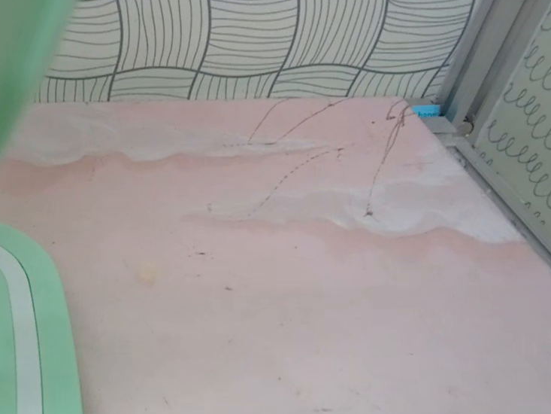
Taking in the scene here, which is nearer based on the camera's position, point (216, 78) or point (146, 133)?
point (146, 133)

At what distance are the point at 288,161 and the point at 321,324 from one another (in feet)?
0.449

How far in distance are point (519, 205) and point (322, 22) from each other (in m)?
0.200

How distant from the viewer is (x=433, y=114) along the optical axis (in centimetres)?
50.4

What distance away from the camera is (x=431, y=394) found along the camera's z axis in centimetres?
25.0

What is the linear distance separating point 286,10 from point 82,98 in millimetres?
170

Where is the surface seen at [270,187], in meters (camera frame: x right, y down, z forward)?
(-0.006, -0.011, 0.348)

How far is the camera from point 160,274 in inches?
10.46

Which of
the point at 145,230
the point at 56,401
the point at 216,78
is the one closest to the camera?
the point at 56,401

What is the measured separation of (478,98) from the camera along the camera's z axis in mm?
506

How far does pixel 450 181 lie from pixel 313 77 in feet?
0.483

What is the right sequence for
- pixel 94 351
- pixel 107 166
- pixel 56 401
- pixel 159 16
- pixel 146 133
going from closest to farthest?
pixel 56 401 < pixel 94 351 < pixel 107 166 < pixel 146 133 < pixel 159 16

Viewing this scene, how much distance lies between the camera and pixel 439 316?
0.290 m

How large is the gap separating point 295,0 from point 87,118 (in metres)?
0.178

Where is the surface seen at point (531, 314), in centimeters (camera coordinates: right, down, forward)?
(12.1, 5.4, 30.7)

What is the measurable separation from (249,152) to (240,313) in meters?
0.143

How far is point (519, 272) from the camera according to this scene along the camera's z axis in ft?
1.088

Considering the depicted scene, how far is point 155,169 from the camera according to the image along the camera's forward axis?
0.339 m

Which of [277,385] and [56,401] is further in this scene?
[277,385]

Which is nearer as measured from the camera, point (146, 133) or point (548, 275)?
point (548, 275)

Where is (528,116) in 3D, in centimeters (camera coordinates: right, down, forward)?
(17.8, -5.8, 48.6)

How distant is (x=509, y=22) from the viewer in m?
0.478

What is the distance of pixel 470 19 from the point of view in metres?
0.498
